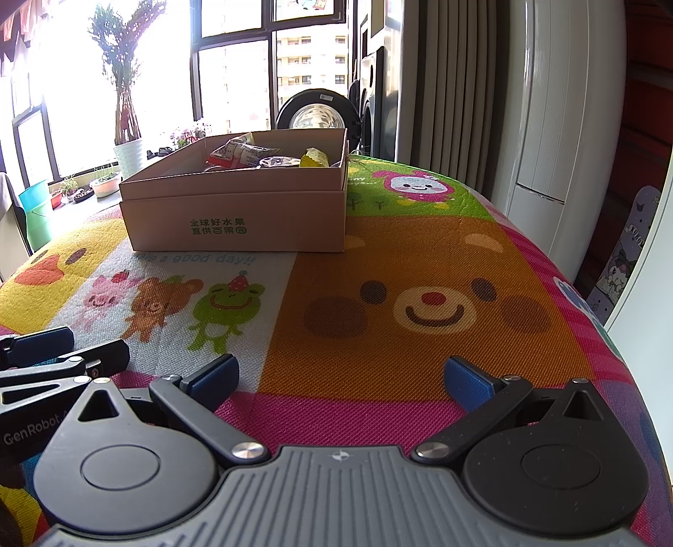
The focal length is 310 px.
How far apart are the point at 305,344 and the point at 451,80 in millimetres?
868

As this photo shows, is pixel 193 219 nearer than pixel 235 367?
No

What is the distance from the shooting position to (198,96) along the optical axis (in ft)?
7.12

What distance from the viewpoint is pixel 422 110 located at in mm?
766

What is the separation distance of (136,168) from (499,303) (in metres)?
2.82

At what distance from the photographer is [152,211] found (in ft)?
0.73

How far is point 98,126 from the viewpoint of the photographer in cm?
215.6

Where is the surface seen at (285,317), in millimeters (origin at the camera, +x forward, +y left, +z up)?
(189, 34, -20)

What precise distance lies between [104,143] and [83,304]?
3.39 m

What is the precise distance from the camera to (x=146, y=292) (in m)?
0.20

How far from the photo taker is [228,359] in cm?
12.3

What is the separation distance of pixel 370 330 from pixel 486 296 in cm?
8.9

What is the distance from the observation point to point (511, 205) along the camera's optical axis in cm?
74.0

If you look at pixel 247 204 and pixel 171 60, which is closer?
pixel 247 204

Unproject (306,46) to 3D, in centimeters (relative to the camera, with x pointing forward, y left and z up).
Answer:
(202.5, 28.4, 195.4)

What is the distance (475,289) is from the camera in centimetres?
20.9

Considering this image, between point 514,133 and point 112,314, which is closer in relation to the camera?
point 112,314

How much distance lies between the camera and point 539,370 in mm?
150

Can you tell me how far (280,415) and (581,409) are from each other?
0.402 ft

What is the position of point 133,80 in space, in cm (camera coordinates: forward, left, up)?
(179.6, 176.9, 173.3)

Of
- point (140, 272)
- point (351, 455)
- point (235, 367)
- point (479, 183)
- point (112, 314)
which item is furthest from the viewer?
point (479, 183)

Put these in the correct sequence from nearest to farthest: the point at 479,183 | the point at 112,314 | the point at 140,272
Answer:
the point at 112,314
the point at 140,272
the point at 479,183

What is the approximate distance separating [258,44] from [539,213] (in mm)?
2529
